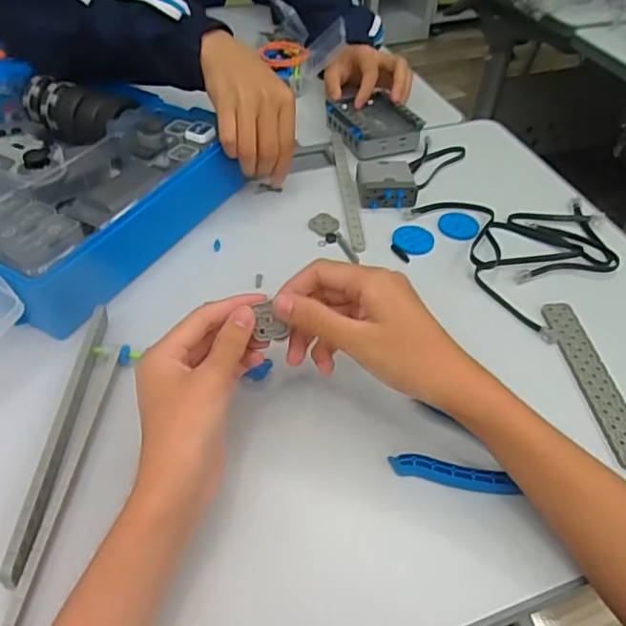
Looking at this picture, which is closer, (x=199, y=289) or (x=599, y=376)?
(x=599, y=376)

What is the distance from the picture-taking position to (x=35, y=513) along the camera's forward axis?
0.327 m

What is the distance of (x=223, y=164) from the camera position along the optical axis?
0.528 metres

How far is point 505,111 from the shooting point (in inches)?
54.68

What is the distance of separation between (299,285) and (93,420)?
0.166 meters

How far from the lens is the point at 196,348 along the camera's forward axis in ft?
1.180

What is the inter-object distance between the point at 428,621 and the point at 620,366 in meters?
0.348

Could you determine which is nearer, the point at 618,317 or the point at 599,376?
the point at 599,376

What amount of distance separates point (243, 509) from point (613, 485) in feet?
0.710

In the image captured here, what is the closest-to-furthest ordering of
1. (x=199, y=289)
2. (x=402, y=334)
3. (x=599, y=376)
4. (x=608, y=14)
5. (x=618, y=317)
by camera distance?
(x=402, y=334) → (x=599, y=376) → (x=199, y=289) → (x=618, y=317) → (x=608, y=14)

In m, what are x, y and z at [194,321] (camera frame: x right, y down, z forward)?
(-0.074, 0.005, 0.349)

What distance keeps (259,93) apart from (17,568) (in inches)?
15.73

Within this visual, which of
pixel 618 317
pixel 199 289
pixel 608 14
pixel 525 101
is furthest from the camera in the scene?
pixel 525 101

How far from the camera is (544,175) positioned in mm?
619

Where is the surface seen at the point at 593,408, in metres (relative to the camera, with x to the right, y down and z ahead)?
(0.206, 0.071, 0.412)

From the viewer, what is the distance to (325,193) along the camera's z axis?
57.9cm

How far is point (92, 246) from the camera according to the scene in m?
0.426

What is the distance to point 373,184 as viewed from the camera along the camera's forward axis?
55.7 centimetres

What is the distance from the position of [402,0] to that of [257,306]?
230.0 centimetres

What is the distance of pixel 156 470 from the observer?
0.289 metres

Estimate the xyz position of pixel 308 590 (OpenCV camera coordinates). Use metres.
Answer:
(-0.003, 0.169, 0.341)

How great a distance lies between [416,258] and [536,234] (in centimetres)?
12.5

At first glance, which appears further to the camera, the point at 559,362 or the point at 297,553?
the point at 559,362
